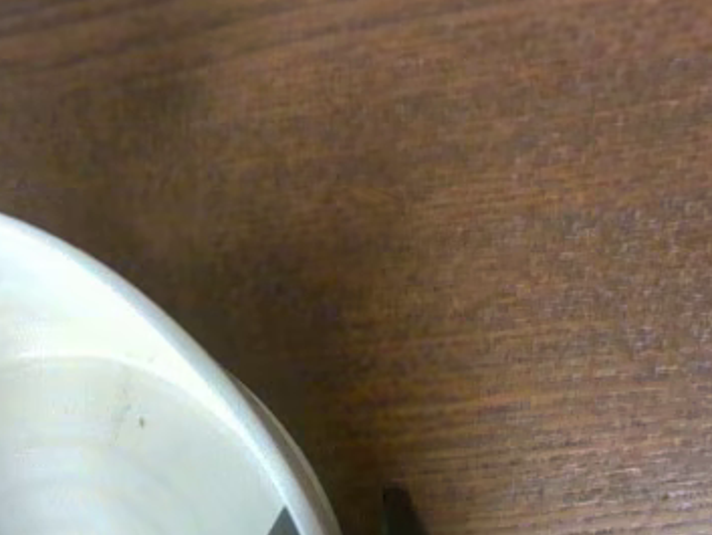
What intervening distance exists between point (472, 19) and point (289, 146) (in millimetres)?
39

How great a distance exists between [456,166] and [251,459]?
59 mm

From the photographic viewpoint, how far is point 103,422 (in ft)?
0.357

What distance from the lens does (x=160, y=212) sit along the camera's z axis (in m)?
0.117

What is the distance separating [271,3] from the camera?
12.1cm

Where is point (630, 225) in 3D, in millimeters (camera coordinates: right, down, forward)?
(44, -7, 108)

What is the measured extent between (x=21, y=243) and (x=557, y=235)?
8.9 cm

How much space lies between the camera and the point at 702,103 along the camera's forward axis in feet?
0.360

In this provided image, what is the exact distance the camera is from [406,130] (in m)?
0.115

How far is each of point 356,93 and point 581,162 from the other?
0.040 metres

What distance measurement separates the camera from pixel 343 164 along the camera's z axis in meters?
0.115

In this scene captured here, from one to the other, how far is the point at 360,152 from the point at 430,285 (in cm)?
2.6

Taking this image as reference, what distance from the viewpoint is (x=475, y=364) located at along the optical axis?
0.107 m

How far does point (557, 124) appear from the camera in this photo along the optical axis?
11.2cm

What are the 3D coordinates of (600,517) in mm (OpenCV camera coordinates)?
(38, 39, 102)

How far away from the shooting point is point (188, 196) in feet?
0.384

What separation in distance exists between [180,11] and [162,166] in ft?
0.099

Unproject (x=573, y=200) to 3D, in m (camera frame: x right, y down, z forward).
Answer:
(0.036, -0.011, 0.110)
